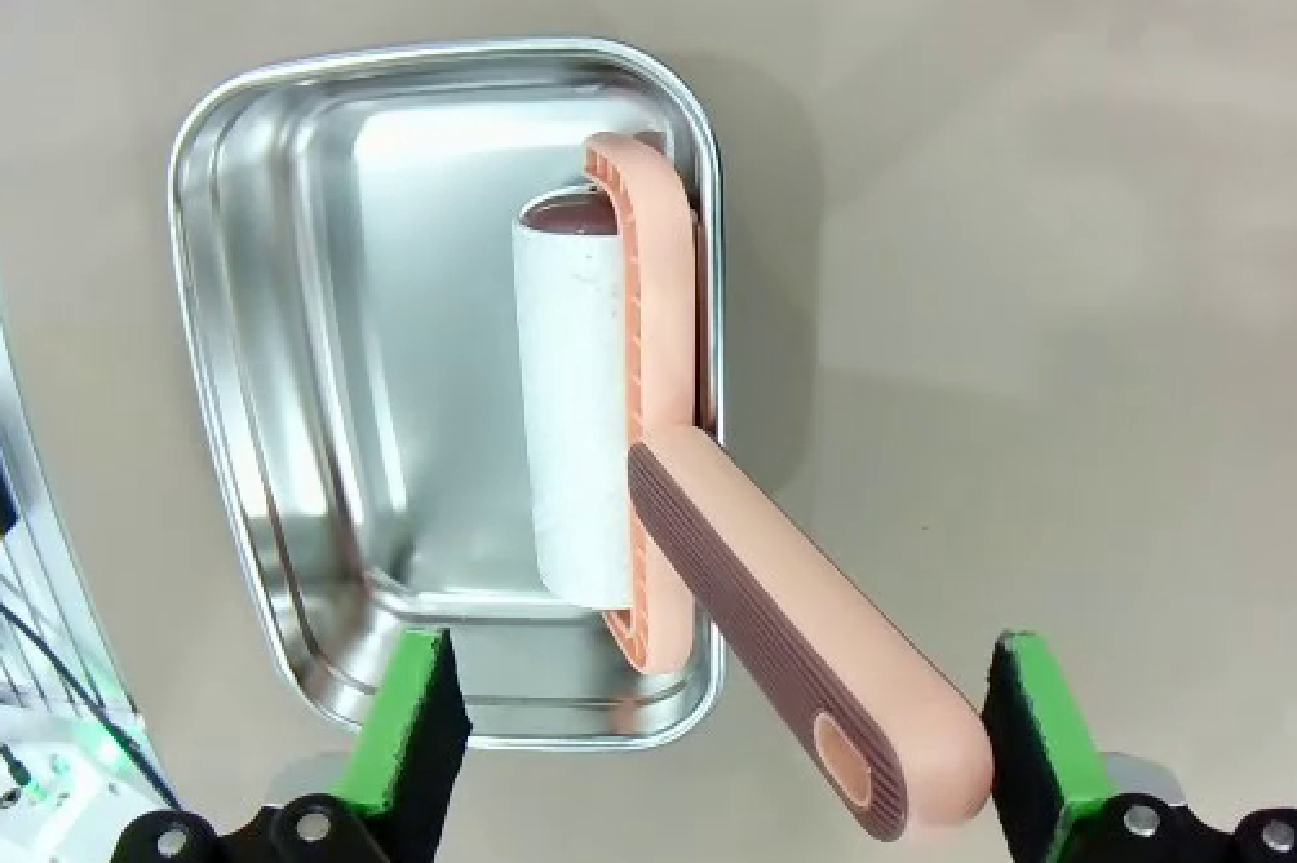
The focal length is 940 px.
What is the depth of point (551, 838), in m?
0.341
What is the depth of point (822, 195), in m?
0.243
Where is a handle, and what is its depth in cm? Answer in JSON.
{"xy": [877, 717], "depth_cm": 12.4}
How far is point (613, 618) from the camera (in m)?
0.244
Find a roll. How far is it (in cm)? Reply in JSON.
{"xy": [567, 244], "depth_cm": 19.9}
